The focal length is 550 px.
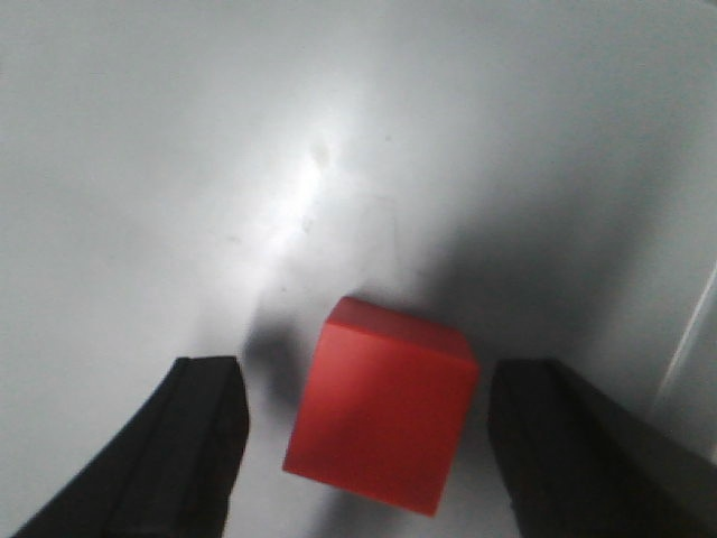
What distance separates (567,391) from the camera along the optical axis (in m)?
0.101

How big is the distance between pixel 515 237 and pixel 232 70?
9.6 centimetres

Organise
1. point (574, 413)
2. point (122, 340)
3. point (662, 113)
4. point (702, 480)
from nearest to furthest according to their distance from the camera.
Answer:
point (702, 480) → point (574, 413) → point (662, 113) → point (122, 340)

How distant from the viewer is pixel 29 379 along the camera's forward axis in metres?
0.182

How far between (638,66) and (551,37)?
0.080 ft

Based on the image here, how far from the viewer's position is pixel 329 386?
126 millimetres

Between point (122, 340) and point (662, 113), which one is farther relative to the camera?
point (122, 340)

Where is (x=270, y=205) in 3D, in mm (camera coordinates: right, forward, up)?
(-26, 166, 13)

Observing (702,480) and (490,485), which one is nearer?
(702,480)

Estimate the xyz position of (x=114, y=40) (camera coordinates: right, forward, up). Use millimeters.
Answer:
(-74, 170, 63)

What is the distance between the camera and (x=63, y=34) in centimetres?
17.2

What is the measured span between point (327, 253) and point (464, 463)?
0.073 metres

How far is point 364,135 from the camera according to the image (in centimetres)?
16.2

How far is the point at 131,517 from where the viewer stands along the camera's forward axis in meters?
0.073

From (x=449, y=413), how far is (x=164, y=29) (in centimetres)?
13.6

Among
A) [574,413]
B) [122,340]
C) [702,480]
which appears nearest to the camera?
[702,480]

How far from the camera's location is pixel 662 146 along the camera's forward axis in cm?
15.3

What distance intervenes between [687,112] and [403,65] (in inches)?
3.06

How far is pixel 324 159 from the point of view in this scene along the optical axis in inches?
6.44

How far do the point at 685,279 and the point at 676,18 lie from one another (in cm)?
7.0

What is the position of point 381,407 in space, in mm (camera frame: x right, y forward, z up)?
(5, 124, -35)

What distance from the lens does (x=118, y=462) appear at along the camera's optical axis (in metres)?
0.082

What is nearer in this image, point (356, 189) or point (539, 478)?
point (539, 478)
